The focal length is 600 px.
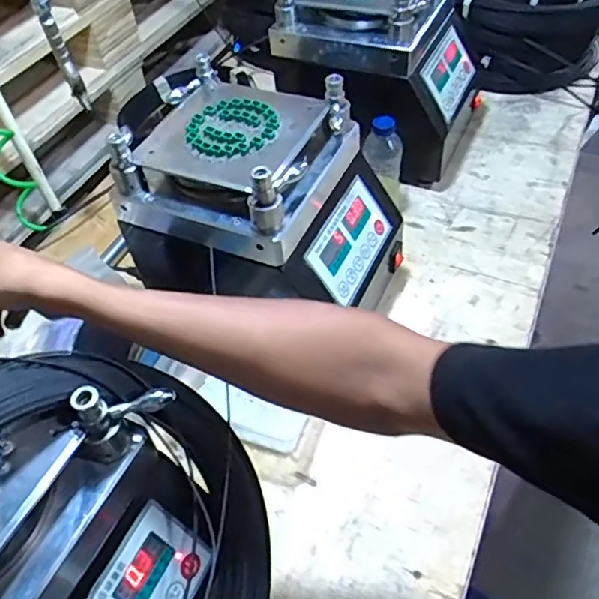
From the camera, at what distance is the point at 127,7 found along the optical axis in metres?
1.101

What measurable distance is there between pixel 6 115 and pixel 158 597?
72.0 cm

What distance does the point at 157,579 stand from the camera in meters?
0.477

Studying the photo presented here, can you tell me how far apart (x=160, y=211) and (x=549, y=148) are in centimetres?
71.0

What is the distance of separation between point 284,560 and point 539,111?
0.902 meters

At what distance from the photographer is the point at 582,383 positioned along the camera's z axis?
0.307 m

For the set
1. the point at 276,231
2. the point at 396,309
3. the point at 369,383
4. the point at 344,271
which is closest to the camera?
the point at 369,383

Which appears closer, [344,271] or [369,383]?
[369,383]

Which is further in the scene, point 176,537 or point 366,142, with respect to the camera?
point 366,142

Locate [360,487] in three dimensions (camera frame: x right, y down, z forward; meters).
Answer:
(0.066, 0.206, 0.666)

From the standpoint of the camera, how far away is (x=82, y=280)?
0.423 meters

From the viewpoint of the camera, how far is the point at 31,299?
427mm

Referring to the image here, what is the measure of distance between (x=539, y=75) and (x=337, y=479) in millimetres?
853

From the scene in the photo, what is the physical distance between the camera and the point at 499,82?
1138 mm

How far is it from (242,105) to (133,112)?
0.629 meters

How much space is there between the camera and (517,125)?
107.1 cm

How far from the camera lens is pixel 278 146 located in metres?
0.637

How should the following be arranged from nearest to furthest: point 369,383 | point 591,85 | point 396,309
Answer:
point 369,383 < point 396,309 < point 591,85

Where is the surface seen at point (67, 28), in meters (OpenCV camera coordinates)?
(-0.413, -0.482, 1.031)

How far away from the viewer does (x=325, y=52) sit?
1017 mm

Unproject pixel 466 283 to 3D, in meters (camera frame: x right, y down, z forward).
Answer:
(0.235, -0.024, 0.849)

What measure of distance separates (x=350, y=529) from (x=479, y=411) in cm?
36.8

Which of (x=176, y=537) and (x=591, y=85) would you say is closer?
(x=176, y=537)
